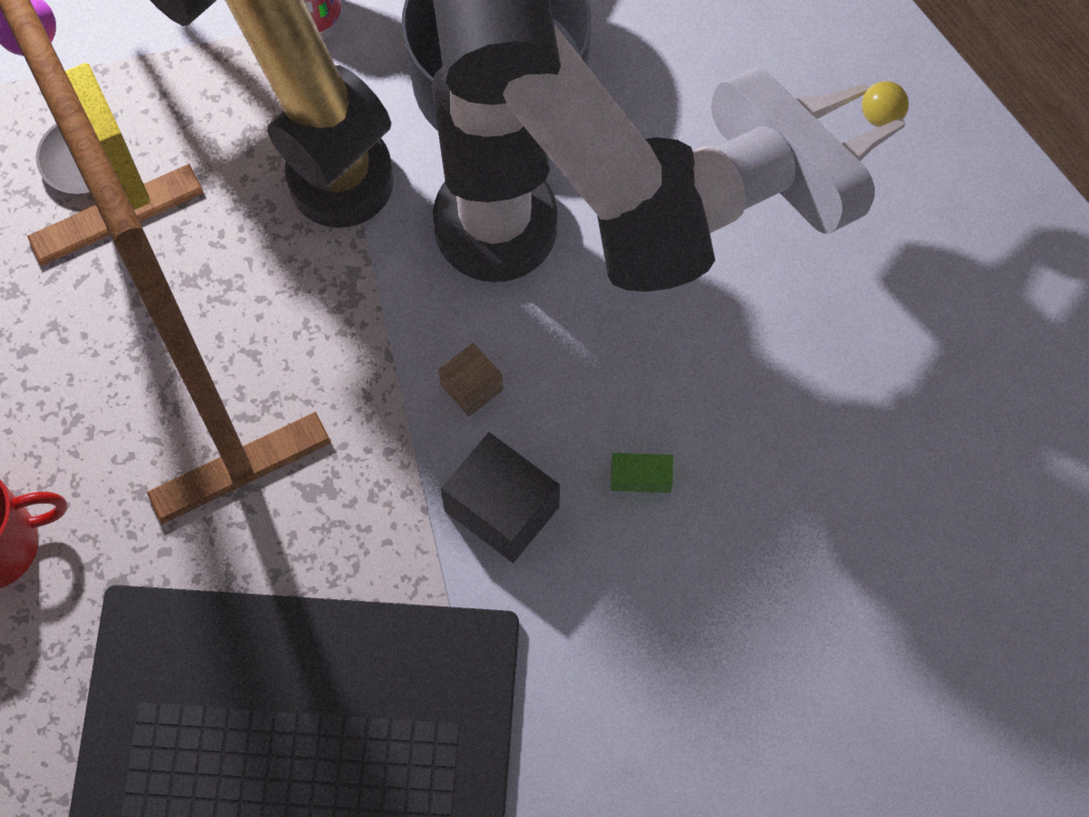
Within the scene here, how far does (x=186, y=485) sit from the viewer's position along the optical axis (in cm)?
156.0

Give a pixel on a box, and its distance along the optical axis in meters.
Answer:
(501, 497), 1.504 meters

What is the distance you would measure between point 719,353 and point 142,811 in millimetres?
624

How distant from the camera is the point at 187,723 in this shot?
1.485m

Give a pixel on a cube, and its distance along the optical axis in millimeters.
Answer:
[471,379], 1567 millimeters

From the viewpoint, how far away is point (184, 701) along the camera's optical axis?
58.77 inches

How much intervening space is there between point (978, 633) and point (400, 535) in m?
0.493

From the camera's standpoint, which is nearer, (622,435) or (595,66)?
(622,435)

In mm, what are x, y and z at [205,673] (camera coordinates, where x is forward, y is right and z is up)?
(1501, -279, -218)

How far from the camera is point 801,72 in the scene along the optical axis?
67.76 inches

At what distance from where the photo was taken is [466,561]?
1549mm

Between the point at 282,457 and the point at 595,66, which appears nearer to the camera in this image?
the point at 282,457

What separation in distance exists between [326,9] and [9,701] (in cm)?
68.3

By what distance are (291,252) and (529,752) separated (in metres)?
0.501

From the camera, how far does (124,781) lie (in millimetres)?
1470

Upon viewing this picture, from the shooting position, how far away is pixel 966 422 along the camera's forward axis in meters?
1.594

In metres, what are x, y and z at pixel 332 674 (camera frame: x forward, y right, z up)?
(1.501, -0.174, -0.218)

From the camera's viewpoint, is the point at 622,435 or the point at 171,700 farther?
the point at 622,435

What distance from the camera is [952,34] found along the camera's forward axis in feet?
8.405
